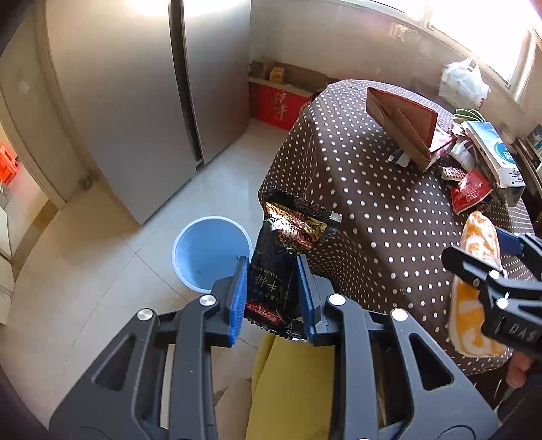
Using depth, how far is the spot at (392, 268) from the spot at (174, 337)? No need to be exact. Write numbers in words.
one hundred forty-six millimetres
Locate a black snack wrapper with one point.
(288, 250)
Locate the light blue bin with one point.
(212, 252)
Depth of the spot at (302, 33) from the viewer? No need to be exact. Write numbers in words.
one thousand two millimetres
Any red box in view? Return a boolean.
true
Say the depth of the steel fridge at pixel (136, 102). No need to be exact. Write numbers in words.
five hundred fifty-nine millimetres
